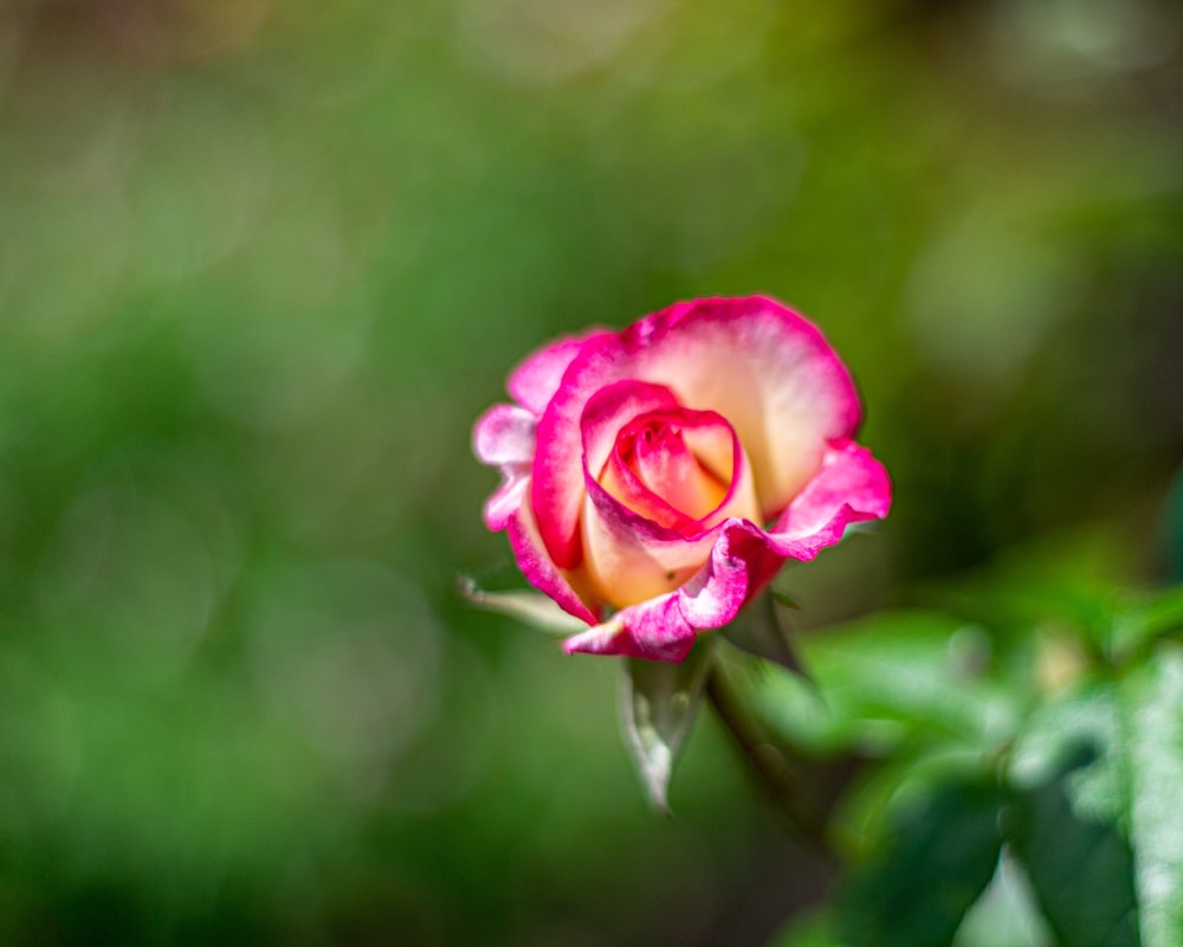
farthest of the small green leaflet located at (661, 714) and the blurred leaf located at (893, 685) - the blurred leaf
depth reading for the flower stem - 272 mm
the rose located at (676, 468)–the outer petal located at (709, 378) distance - 17 mm
the rose observed depth - 235 mm
distance from camera to the outer petal located at (709, 378) - 244 mm
the surface at (758, 401) z-depth - 246 mm
d(the blurred leaf located at (893, 685), the small green leaflet located at (661, 714)) - 107 mm
depth reading for the surface at (995, 807) - 269 mm
